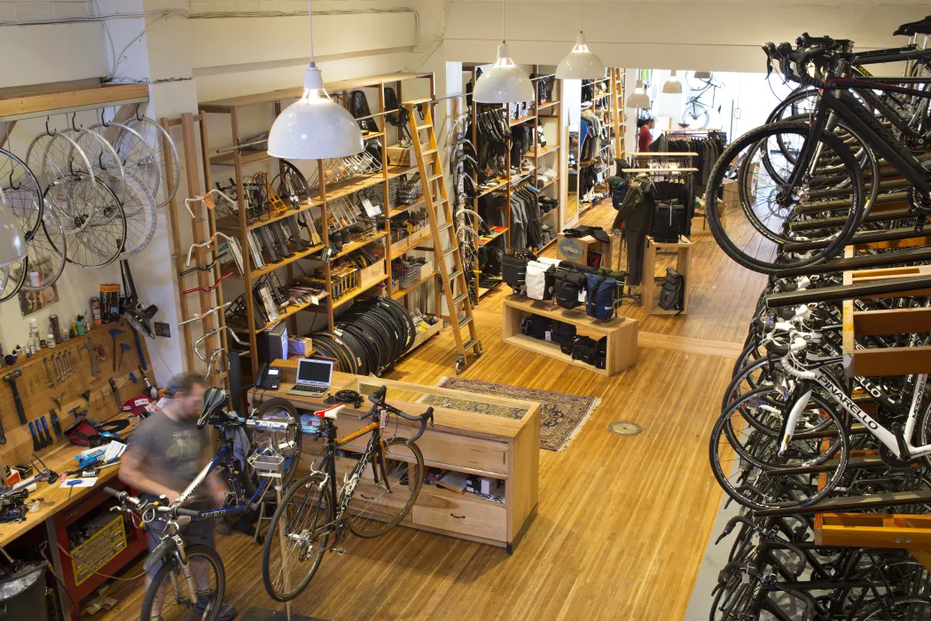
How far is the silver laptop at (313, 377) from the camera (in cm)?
612.1
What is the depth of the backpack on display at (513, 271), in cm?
934.4
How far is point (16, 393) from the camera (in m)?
5.12
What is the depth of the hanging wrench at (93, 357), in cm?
568.4
